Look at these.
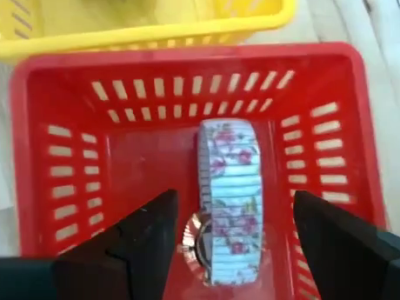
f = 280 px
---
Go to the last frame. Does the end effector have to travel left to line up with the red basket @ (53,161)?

Yes

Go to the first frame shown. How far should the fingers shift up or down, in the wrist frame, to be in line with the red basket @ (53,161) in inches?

0.8 in up

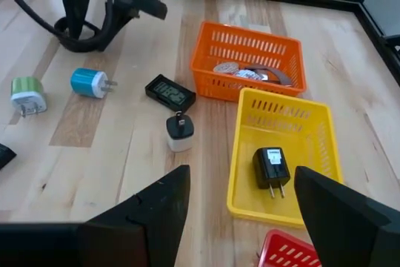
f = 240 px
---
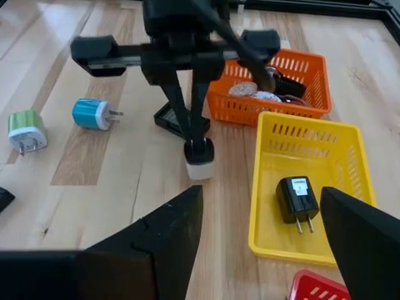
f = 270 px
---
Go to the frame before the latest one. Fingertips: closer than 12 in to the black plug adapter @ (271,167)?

Yes

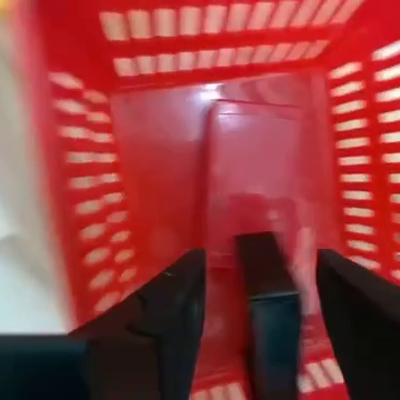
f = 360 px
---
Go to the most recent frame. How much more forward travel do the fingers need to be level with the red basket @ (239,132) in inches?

1.4 in

